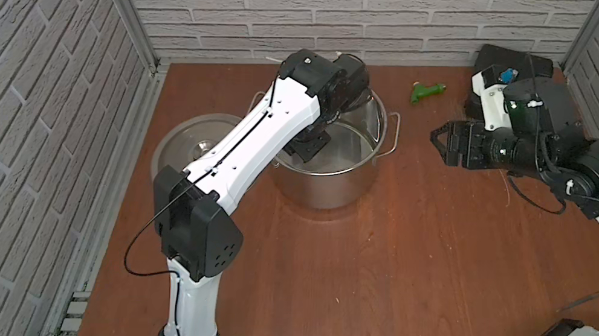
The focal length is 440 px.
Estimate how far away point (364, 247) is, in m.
0.90
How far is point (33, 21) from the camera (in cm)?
78.4
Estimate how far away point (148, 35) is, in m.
1.20
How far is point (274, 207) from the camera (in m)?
0.96
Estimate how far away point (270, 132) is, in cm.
52.7
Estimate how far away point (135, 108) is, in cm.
118.1
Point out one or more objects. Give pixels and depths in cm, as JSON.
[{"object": "green plastic tap", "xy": [419, 91], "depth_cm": 115.5}]
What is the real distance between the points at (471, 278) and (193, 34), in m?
0.92
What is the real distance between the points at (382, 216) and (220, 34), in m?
0.65
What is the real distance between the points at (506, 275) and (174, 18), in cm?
100.0
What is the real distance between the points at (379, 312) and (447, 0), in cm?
74.6
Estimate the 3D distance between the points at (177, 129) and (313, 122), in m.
0.62
